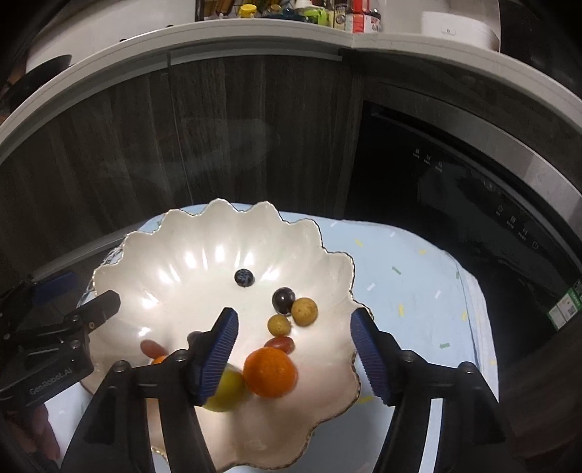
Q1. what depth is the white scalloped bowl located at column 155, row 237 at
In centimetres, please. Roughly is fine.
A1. 24 centimetres, roughly.

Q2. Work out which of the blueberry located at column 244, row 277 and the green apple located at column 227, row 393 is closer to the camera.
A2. The green apple is in front.

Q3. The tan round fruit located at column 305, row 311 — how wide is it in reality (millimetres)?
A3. It measures about 26 millimetres.

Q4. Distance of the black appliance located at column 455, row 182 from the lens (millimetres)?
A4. Close to 296 millimetres.

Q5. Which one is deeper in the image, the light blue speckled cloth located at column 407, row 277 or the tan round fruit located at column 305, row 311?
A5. The light blue speckled cloth, it's more distant.

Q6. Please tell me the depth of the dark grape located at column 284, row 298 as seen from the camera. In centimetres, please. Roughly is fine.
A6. Estimated at 22 centimetres.

